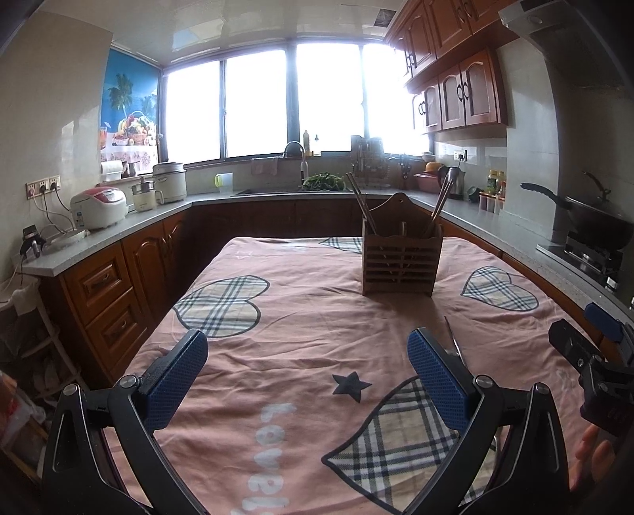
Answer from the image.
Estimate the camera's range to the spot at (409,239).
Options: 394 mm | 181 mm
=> 394 mm
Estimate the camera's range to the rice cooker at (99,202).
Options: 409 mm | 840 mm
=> 840 mm
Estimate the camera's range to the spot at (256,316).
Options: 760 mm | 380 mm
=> 380 mm
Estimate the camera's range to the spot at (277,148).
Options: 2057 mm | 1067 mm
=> 2057 mm
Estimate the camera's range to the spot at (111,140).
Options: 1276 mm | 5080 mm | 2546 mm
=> 1276 mm
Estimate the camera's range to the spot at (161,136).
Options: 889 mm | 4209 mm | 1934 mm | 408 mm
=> 1934 mm
